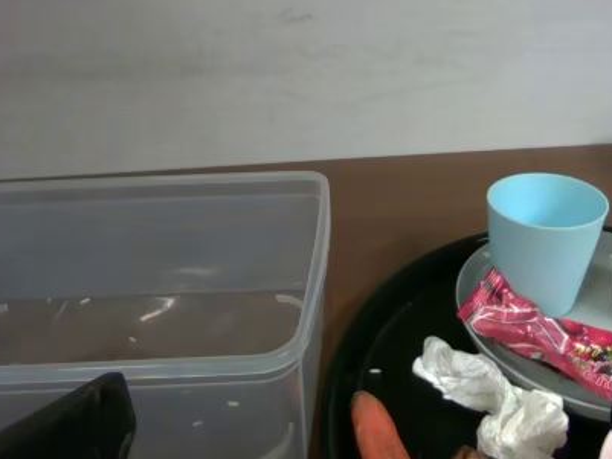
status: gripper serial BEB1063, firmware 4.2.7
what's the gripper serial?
The gripper serial is BEB1063.
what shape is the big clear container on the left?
It's a rectangular box with rounded corners and an open top.
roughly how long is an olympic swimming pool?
50 metres
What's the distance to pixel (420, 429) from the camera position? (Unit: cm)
27.4 centimetres
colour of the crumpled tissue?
white
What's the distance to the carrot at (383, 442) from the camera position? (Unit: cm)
24.7 centimetres
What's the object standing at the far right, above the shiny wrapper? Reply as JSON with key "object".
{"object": "cup"}
